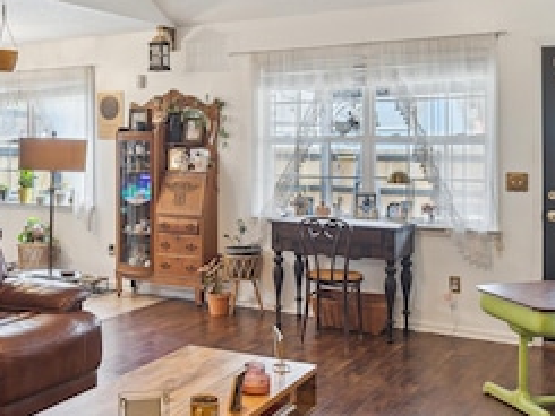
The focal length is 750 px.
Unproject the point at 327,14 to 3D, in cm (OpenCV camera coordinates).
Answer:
(36, -151, 595)

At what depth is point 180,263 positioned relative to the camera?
6.35 meters

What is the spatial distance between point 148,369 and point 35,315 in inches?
41.3

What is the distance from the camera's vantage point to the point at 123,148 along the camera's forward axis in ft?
21.8

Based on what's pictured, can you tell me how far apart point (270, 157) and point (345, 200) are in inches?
27.6

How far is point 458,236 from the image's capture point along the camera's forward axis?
5.69 metres

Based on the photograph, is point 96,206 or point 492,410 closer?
point 492,410

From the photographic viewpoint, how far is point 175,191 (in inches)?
250

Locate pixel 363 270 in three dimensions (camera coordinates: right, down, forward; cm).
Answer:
(61, 46, 594)

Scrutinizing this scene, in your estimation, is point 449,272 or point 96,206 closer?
point 449,272

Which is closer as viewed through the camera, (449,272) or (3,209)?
(449,272)

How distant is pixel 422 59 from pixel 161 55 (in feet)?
7.18

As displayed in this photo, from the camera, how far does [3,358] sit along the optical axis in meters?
3.26

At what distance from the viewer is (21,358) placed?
3.35m

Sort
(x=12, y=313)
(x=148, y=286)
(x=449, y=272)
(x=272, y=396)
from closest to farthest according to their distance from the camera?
(x=272, y=396)
(x=12, y=313)
(x=449, y=272)
(x=148, y=286)

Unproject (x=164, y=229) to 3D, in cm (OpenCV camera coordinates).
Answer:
(-98, 18, 637)

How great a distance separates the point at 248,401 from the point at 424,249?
3364 mm

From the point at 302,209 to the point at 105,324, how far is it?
1772mm

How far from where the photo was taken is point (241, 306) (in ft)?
20.8

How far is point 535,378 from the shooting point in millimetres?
4720

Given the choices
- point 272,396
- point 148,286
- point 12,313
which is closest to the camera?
point 272,396

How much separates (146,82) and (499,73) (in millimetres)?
2907

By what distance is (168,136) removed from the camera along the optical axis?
21.3 feet
